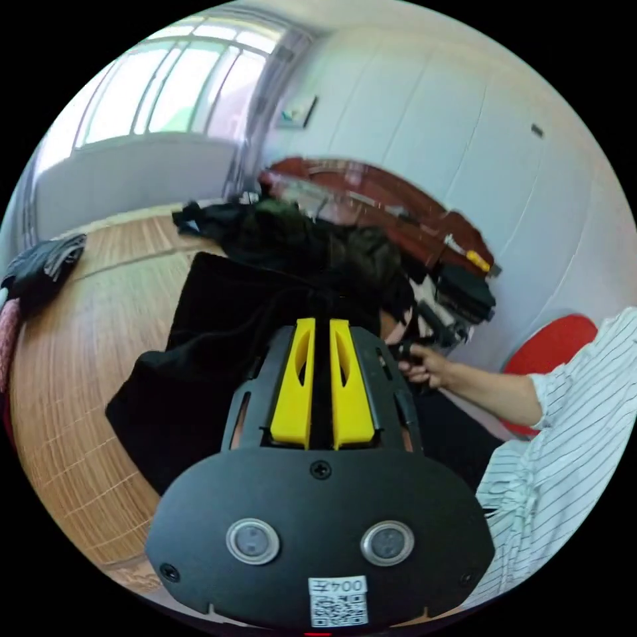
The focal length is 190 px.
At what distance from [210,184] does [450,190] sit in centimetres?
280.2

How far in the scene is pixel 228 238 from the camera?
0.806 metres

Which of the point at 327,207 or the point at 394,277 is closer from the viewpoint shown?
the point at 394,277

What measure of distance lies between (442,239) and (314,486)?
1672 millimetres

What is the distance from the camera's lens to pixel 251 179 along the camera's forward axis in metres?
2.160

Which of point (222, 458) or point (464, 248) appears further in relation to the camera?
point (464, 248)

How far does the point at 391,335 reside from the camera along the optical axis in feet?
2.266

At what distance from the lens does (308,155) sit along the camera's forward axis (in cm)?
162.9

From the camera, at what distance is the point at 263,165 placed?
2032 millimetres

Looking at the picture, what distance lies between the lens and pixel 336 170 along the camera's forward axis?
151.0 cm

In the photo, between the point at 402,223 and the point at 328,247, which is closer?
the point at 328,247

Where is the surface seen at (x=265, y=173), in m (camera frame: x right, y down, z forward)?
(-0.714, -1.949, 1.895)

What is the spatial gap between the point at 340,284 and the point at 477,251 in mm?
1336

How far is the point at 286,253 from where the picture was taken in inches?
30.00

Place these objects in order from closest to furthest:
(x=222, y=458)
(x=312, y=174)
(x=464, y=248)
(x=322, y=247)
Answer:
(x=222, y=458)
(x=322, y=247)
(x=464, y=248)
(x=312, y=174)

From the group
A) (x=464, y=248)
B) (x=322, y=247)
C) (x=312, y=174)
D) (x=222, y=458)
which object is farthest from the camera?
(x=312, y=174)

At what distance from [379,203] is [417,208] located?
34.2cm

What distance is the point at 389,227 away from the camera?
133.4 centimetres

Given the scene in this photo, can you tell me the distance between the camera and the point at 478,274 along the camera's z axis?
110.2 centimetres

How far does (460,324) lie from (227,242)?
1.453 meters

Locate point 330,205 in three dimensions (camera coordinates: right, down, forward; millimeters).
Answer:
(83, -1110, 1541)

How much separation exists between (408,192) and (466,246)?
65.8 centimetres

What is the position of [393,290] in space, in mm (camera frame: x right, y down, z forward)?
(313, -147, 768)
